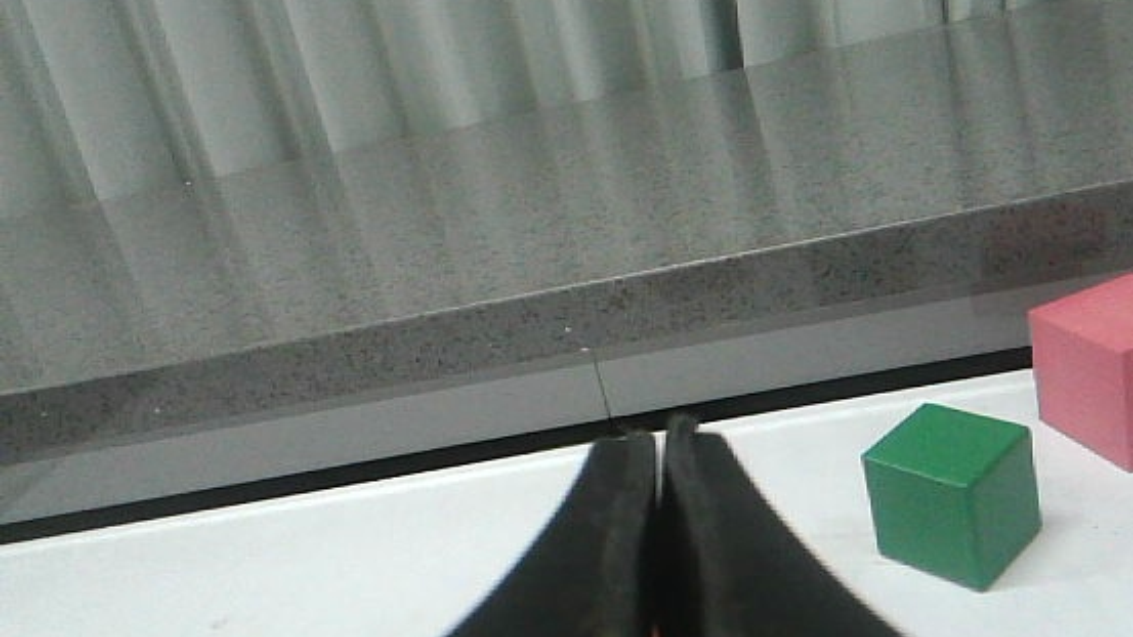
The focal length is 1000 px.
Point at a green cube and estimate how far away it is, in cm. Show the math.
Position in the image: (953, 488)
Opposite edges: (865, 473), (1040, 517)
Apparent size = √((1040 - 865)² + (517 - 473)²) = 180 px
Actual size ≈ 7.4 cm
Depth = focal length · actual size / apparent size = 1000 · 7.4 / 180 = 41.1 cm
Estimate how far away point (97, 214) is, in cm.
113.9
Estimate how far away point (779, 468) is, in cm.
51.4
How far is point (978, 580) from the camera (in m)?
0.396
